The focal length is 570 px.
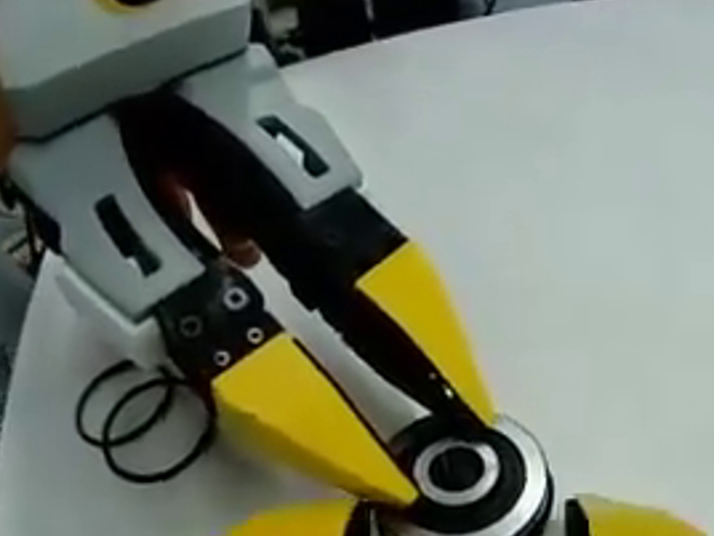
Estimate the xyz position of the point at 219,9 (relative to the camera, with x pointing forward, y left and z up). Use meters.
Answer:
(0.127, 0.036, 0.063)

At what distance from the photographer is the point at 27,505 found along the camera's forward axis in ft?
0.527

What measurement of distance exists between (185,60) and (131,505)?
13.1cm

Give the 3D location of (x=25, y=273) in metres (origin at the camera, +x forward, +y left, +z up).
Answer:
(0.307, 0.207, -0.006)

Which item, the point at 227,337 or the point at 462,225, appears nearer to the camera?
the point at 227,337

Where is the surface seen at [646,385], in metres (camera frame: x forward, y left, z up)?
(0.150, -0.085, -0.036)

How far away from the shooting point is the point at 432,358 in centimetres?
13.0

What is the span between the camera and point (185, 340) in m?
0.116

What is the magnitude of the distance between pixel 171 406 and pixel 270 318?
9.1 centimetres

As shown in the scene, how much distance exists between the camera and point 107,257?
12.0 centimetres

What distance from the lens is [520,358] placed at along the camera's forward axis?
0.565 ft

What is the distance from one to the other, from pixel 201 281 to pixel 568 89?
33.1cm

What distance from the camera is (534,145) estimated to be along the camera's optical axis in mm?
299

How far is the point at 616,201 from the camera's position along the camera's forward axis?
0.766 ft

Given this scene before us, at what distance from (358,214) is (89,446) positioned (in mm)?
130

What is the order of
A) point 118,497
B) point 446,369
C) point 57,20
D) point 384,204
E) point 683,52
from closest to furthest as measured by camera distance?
point 57,20
point 446,369
point 118,497
point 384,204
point 683,52

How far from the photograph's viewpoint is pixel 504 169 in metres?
0.280

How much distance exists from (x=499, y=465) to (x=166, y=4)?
13.1 centimetres

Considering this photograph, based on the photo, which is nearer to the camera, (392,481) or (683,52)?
(392,481)

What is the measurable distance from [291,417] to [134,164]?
0.075 m

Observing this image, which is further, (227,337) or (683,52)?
(683,52)

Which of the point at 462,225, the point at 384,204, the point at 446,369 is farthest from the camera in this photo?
the point at 384,204

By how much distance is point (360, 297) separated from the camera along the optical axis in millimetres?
133
